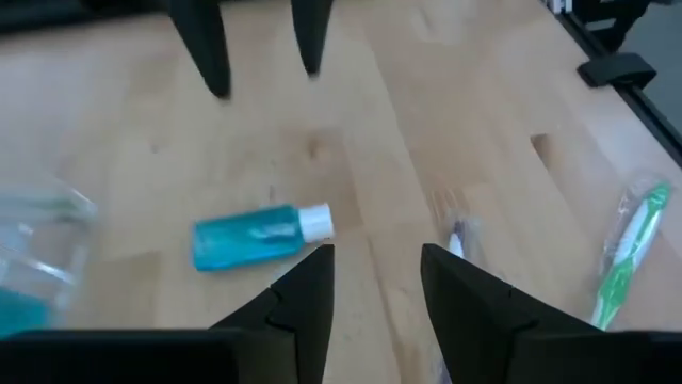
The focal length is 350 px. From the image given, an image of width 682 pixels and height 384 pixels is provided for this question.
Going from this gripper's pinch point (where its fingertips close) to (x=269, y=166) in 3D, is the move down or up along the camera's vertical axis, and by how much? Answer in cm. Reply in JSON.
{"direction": "up", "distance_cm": 4.1}

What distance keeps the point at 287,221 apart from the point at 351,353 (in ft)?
0.285

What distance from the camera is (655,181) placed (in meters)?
0.240

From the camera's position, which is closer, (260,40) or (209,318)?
(209,318)

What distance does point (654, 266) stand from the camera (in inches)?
8.29

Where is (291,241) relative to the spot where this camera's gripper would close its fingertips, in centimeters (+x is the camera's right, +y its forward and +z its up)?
(-4.3, 10.7, -1.0)

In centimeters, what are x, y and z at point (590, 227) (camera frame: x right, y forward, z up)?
(16.3, 22.5, -2.1)

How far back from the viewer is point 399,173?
0.255 m

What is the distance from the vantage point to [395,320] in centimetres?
20.3

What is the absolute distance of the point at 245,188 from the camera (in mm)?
256

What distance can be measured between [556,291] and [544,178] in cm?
8.2

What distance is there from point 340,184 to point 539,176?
5.65 inches

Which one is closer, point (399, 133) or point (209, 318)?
point (209, 318)

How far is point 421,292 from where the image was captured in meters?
0.211

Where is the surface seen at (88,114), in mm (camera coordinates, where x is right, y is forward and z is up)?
(-226, 303, 72)

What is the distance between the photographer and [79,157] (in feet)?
0.919

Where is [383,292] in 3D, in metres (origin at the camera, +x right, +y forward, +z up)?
(0.024, 0.212, -0.060)

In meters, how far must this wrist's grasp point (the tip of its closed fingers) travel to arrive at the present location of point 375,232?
0.123

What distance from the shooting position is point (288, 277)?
80mm

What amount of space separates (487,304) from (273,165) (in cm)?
21.8

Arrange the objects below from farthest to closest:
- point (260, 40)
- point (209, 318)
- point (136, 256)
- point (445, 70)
1. point (260, 40)
2. point (445, 70)
3. point (136, 256)
4. point (209, 318)

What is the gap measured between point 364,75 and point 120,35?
0.265 m

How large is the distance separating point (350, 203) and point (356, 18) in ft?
0.700

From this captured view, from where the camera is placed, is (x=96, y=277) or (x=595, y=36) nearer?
(x=96, y=277)

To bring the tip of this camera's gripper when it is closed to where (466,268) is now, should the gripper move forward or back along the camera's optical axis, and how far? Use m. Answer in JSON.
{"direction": "back", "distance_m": 0.023}

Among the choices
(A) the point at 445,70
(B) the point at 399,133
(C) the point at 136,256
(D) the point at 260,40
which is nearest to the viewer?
(C) the point at 136,256

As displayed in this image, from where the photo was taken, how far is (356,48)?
1.071ft
